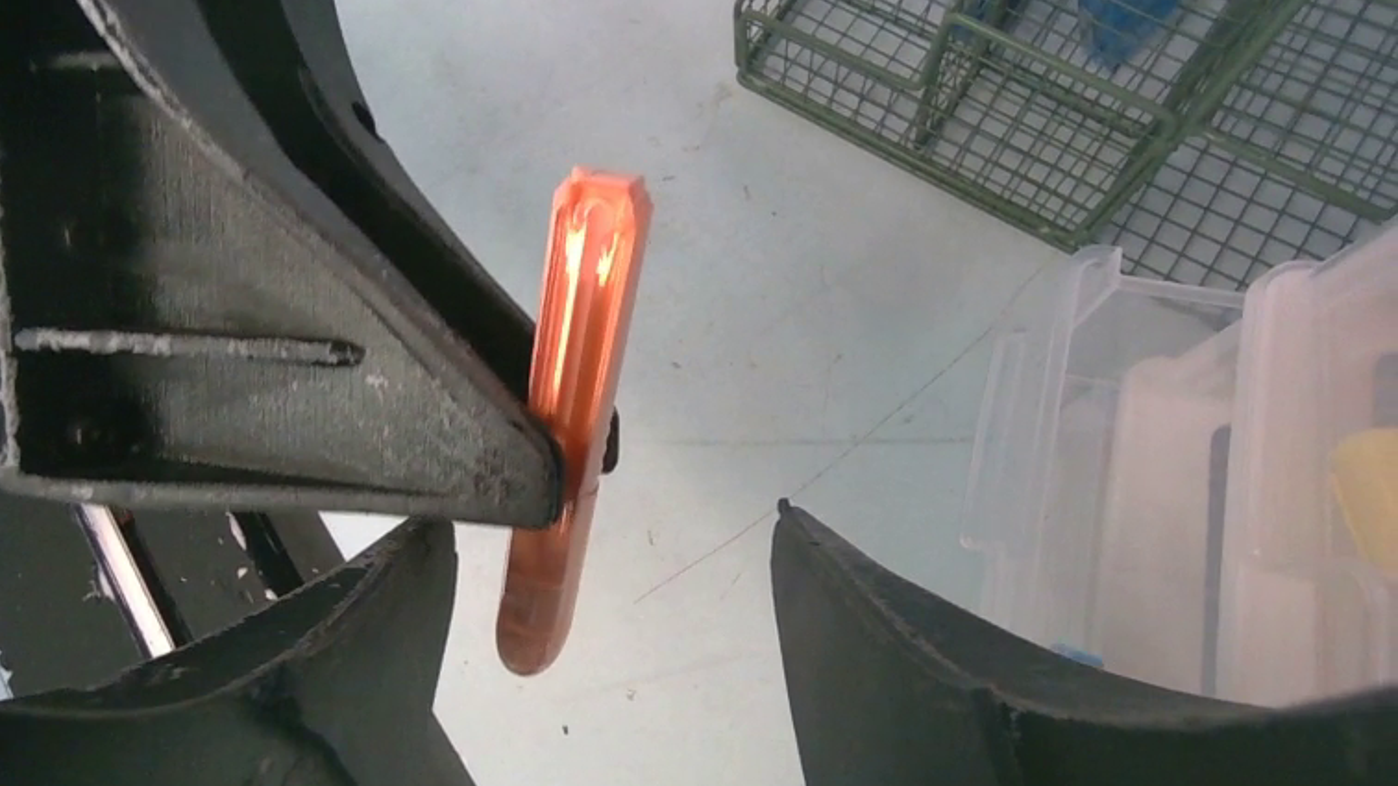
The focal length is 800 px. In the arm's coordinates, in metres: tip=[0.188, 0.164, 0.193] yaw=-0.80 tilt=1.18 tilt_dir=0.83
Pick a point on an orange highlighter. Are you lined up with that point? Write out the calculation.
Orange highlighter: pixel (600, 217)
Spot straight below the gripper: (612, 519)
Gap right in the image ≈ 0.007 m
Gap up in the image ≈ 0.031 m
Image right, in the arm's axes = (cos(yaw), sin(yaw)) = (cos(-0.80), sin(-0.80)) = (0.697, -0.717)
Image up, in the arm's axes = (-sin(yaw), cos(yaw)) = (0.717, 0.697)
Move = gap right · image right + gap up · image up = 0.007 · (0.697, -0.717) + 0.031 · (0.717, 0.697) = (0.027, 0.017) m
Target = tip + move = (0.188, 0.164) + (0.027, 0.017) = (0.215, 0.181) m
Length of the move = √(0.027² + 0.017²) = 0.032 m
Lined up (within 0.02 m)? 0.032 ≥ 0.02, so no
